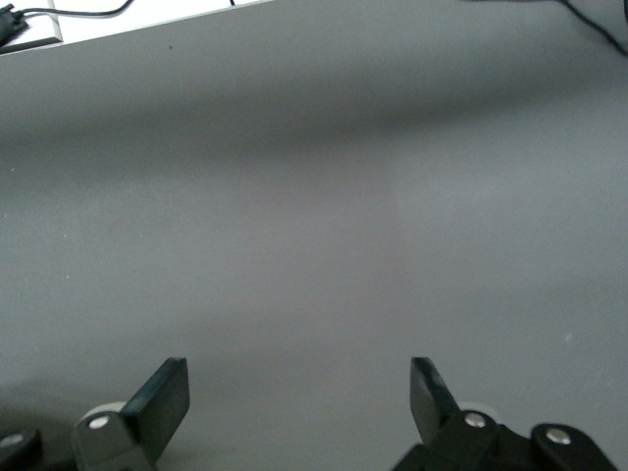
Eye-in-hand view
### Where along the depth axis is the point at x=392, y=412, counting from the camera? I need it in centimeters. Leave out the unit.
52.1

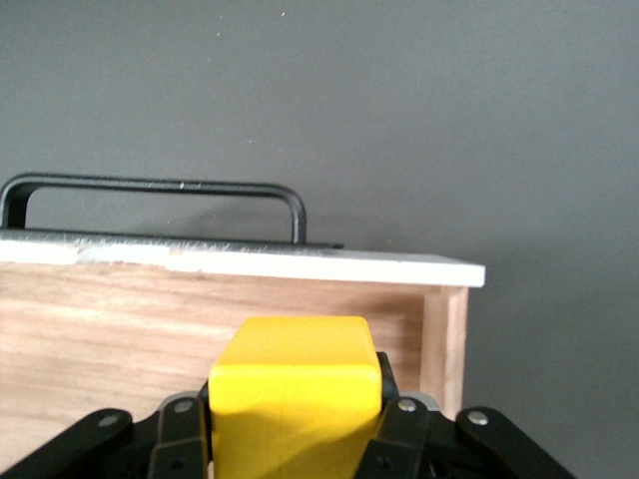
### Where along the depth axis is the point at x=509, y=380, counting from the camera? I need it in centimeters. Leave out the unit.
35.5

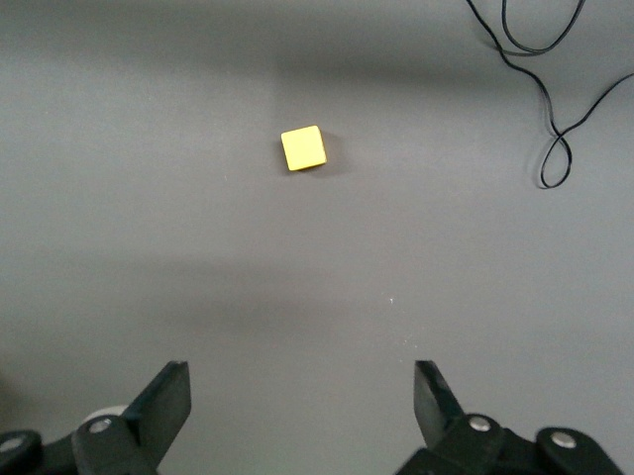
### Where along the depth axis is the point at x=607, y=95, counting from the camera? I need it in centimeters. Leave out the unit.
52.0

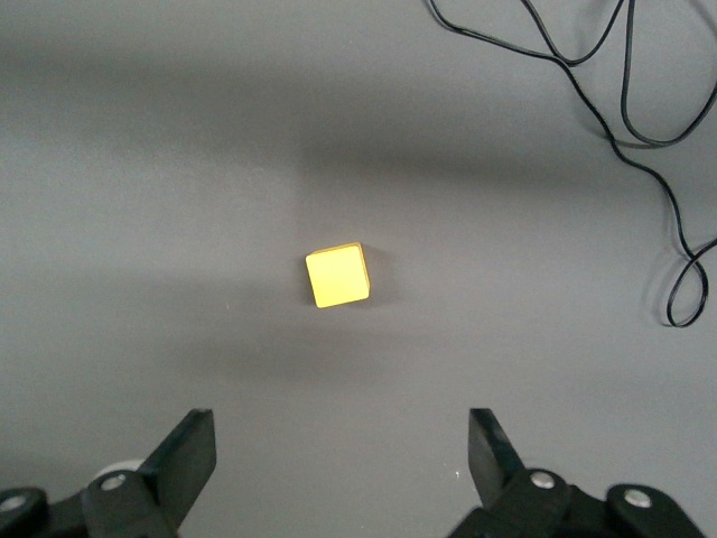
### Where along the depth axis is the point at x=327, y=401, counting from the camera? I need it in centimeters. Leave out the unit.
46.8

